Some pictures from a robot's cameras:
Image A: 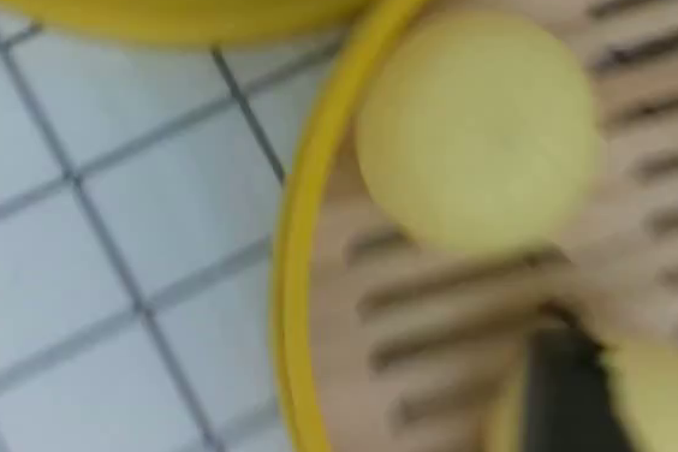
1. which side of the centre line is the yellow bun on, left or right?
Right
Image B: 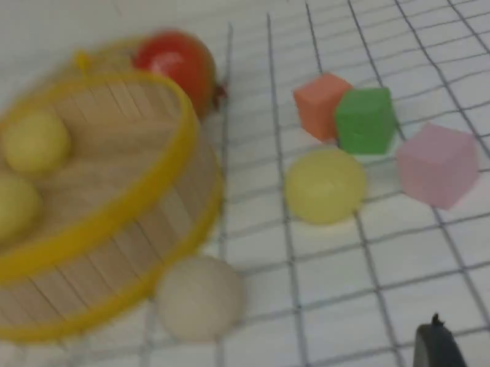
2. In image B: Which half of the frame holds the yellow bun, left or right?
Left
